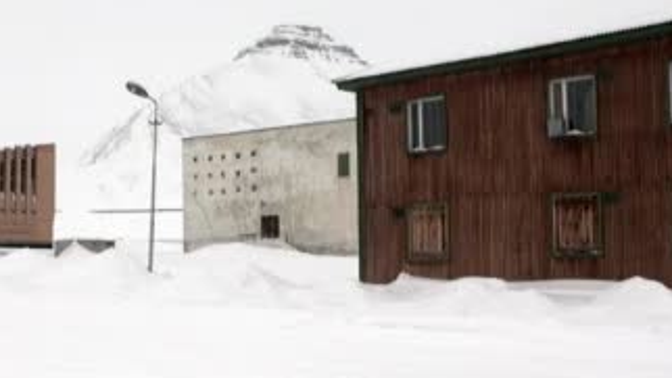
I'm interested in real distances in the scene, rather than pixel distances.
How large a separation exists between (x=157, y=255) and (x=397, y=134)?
825 inches

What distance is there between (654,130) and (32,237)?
41630 millimetres

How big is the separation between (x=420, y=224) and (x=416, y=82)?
3.96m

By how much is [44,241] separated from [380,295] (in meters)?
35.8

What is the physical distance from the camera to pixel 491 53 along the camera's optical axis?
22752 mm

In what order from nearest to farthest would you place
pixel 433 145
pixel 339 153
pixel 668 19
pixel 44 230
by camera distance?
pixel 668 19
pixel 433 145
pixel 339 153
pixel 44 230

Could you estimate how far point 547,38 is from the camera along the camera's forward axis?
22084 millimetres

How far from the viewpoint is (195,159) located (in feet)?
146

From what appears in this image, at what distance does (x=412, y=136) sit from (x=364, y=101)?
83.0 inches

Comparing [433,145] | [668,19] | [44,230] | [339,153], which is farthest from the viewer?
[44,230]

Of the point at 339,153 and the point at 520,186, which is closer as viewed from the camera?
the point at 520,186

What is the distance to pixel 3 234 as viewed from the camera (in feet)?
167

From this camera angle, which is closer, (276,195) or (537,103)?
(537,103)

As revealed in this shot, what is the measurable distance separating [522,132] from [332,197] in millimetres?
17852

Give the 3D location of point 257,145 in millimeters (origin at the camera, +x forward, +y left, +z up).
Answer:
(42145, 3829, 2144)

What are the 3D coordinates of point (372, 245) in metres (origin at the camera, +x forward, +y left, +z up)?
(24.91, -1.01, -1.60)

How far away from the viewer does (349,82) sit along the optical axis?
1024 inches

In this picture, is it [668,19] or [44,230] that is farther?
[44,230]

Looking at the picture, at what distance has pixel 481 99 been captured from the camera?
911 inches

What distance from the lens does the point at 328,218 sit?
3949 cm

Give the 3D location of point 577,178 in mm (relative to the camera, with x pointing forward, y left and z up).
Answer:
(21485, -5689, 253)

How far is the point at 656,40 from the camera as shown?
20688 mm

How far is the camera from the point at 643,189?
2052cm
